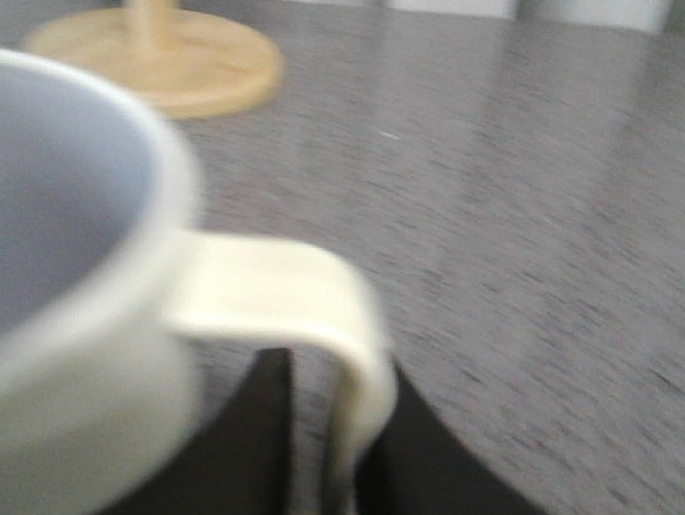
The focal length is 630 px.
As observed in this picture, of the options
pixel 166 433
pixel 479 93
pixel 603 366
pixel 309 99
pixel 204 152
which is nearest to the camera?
pixel 166 433

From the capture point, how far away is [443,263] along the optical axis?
23.2 cm

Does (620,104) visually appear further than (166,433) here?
Yes

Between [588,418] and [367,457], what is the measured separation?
0.110m

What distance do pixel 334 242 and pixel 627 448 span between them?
114 millimetres

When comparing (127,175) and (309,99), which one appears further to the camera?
(309,99)

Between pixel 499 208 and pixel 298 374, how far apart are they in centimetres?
12.8

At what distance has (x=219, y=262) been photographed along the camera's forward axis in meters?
0.090

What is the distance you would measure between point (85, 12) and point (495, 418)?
0.364 meters

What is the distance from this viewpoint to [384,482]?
82 millimetres

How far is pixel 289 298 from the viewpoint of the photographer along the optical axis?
85mm

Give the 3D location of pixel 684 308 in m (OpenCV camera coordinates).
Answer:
(0.120, 0.018, 0.228)

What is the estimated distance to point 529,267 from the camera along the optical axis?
23.7 centimetres

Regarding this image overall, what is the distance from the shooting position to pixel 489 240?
0.811 ft

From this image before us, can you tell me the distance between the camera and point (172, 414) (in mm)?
99

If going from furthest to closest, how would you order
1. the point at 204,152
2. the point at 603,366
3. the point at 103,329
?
the point at 204,152, the point at 603,366, the point at 103,329

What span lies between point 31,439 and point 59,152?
5.1 cm

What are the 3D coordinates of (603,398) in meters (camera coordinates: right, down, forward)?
(0.076, 0.041, 0.190)

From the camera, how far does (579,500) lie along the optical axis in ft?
0.532

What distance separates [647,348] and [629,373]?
1.5cm

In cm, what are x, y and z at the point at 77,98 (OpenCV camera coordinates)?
(-4.5, -2.7, 10.5)

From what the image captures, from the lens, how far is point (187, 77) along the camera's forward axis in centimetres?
30.8

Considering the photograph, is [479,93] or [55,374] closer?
[55,374]
